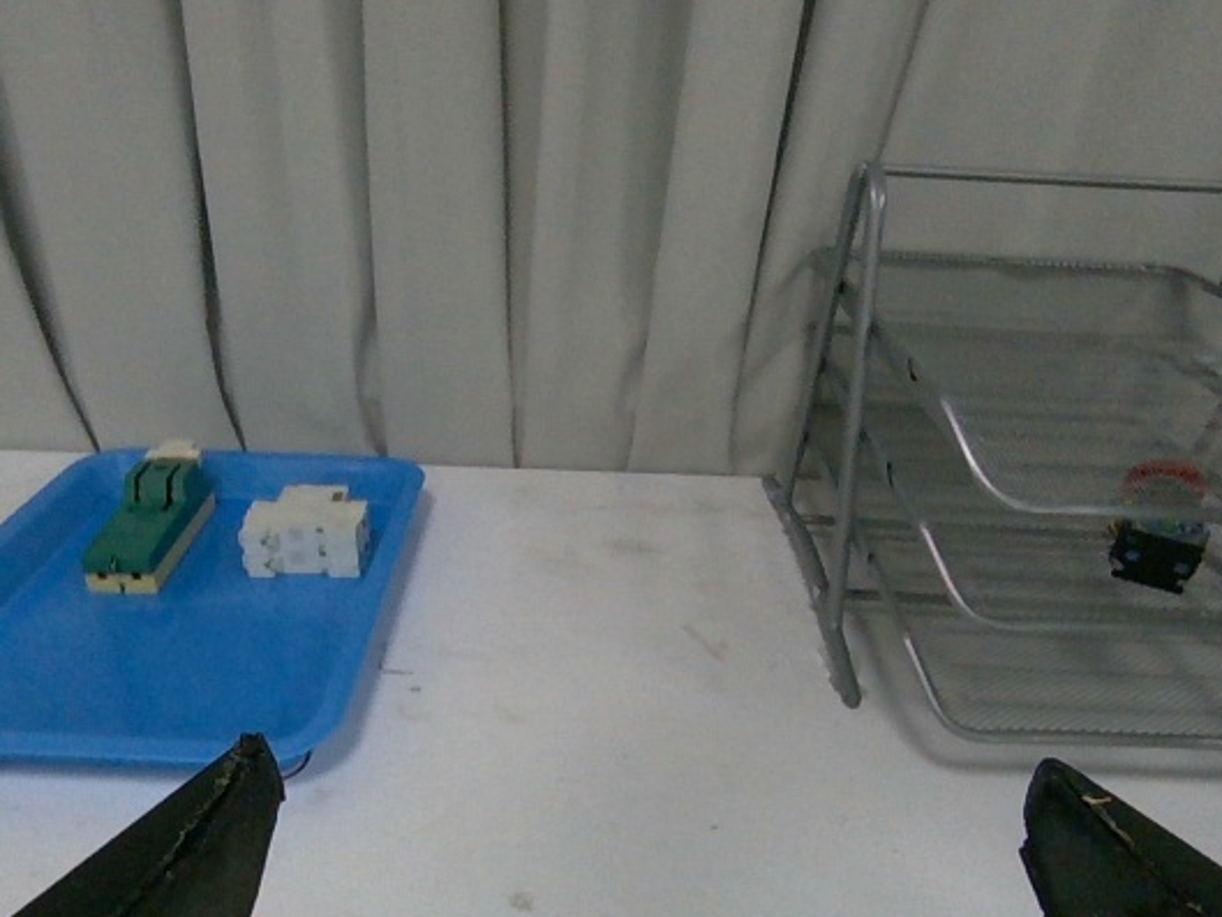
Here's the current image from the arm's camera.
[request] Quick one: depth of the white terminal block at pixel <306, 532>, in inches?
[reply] 23.4 inches.
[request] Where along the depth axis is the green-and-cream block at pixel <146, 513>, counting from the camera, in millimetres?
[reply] 609 millimetres.
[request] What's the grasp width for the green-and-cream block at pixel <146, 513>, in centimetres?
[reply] 5.4 centimetres.
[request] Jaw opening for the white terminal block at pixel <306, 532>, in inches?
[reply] 3.2 inches.
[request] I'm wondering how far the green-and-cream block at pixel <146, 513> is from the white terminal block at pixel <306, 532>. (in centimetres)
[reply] 11.2 centimetres.
